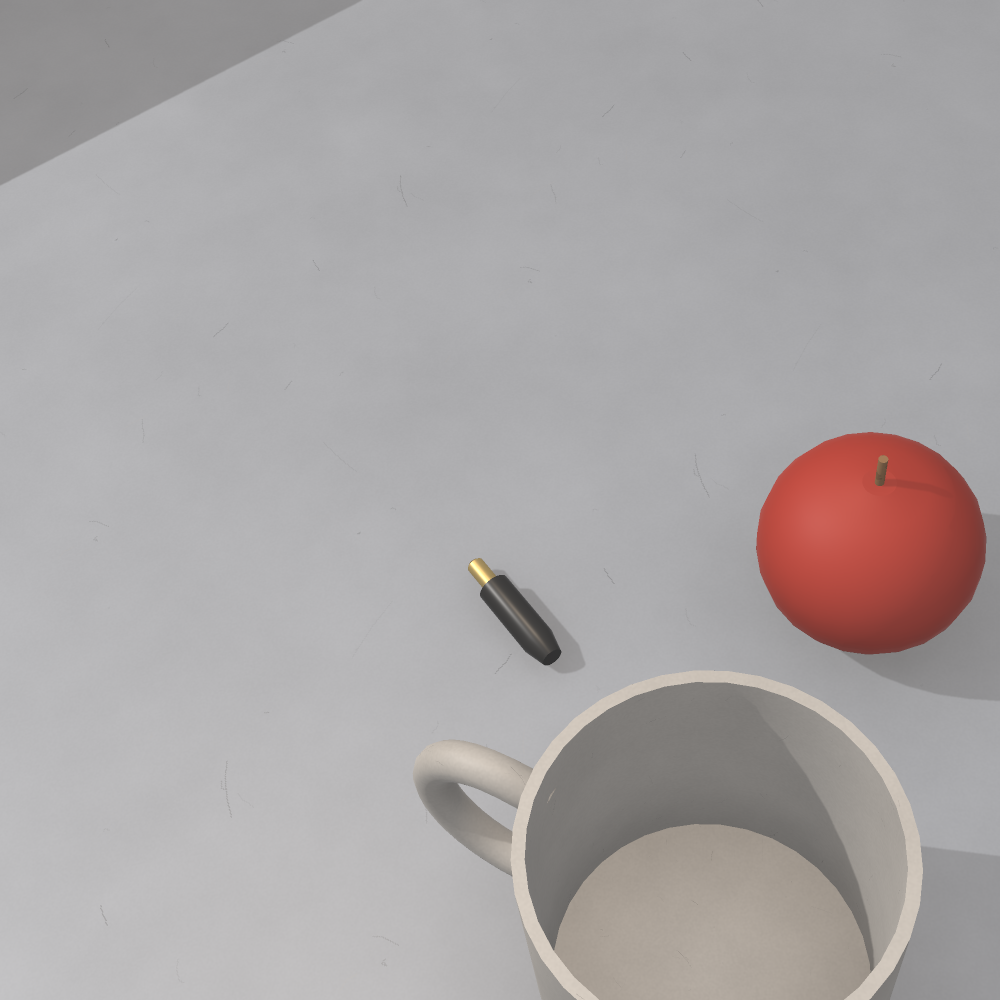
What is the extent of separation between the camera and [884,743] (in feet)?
1.37

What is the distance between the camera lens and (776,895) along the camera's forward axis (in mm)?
390

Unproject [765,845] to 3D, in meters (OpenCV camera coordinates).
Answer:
(0.070, 0.091, 0.399)

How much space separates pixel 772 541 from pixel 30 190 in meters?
0.34

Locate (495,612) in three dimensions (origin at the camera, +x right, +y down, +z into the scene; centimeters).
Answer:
(-0.1, 3.3, 44.7)

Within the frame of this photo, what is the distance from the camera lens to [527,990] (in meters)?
0.39

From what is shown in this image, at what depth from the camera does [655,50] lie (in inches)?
23.65

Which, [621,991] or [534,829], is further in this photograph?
[621,991]

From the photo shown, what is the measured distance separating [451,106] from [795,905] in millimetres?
344

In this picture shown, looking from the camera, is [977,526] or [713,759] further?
[977,526]

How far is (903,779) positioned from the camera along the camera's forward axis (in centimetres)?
41.0

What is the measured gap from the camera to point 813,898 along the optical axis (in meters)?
0.39

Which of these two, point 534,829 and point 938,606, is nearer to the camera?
point 534,829

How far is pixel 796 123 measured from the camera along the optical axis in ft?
1.86

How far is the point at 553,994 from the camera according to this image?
321mm

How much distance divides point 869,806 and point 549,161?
1.016 ft
